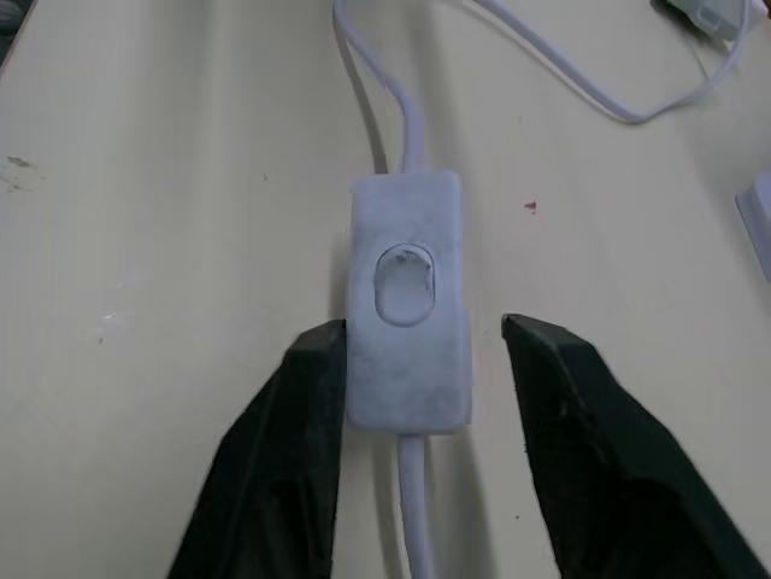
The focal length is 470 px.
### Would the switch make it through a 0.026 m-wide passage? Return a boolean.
True

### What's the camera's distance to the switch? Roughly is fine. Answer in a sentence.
It's about 0.09 m away.

